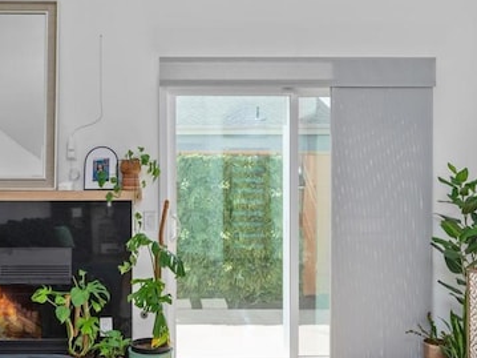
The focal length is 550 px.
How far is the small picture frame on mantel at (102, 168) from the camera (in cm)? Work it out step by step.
Edges: (100, 146), (100, 190)
True span ≈ 28.5 cm
Span in pixels = 190 - 146 = 44 px
Depth = focal length * true span / span in pixels = 550 * 28.5 / 44 = 356.2 cm
